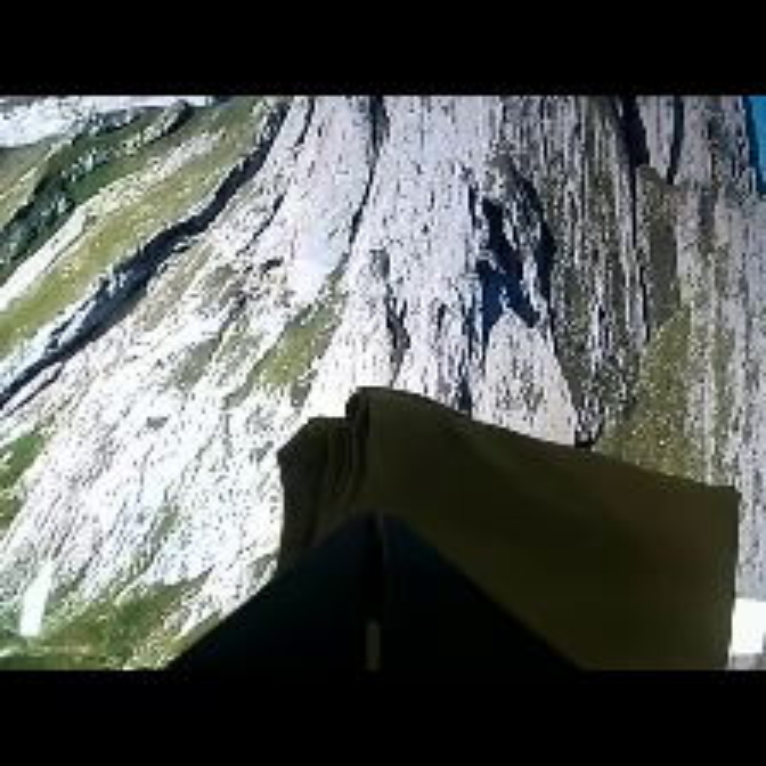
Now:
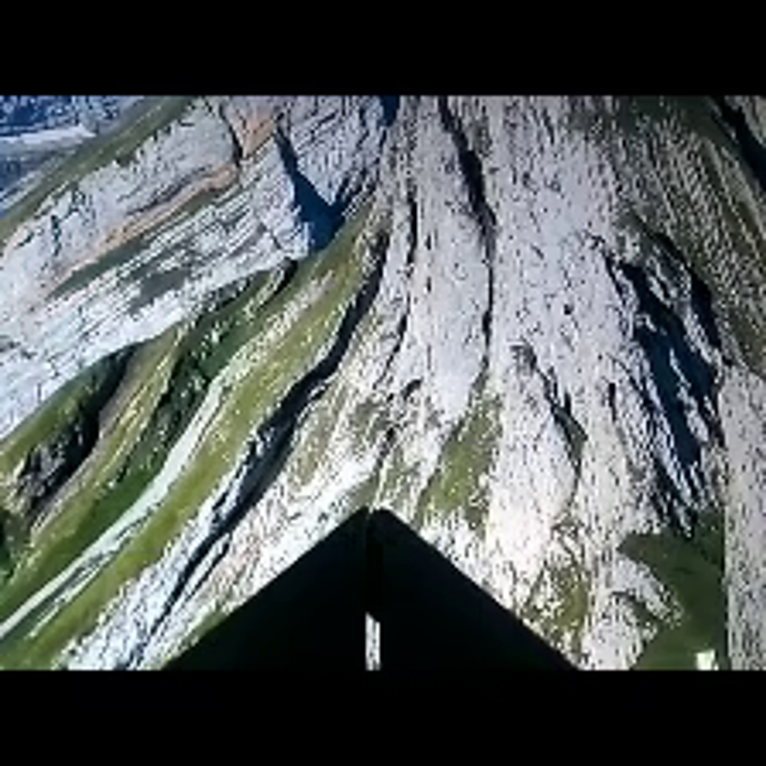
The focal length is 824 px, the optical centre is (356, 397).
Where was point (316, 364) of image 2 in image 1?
[187, 217]
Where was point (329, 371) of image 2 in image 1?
[200, 228]
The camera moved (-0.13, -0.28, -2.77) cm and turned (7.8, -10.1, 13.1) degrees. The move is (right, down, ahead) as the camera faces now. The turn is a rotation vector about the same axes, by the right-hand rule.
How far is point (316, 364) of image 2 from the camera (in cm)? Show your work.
In image 1: (187, 217)
Lens distortion: small
Corrected for the turn = (187, 217) rotated by (-7.8, 10.1, -13.1) degrees = (313, 359)
Disparity in y = 359 - 364 = -5 px, too small to triangulate
Estimated depth ≈ 45.6 cm
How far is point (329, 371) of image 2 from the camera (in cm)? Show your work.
In image 1: (200, 228)
Lens distortion: small
Corrected for the turn = (200, 228) rotated by (-7.8, 10.1, -13.1) degrees = (327, 366)
Disparity in y = 366 - 371 = -5 px, too small to triangulate
Estimated depth ≈ 45.5 cm
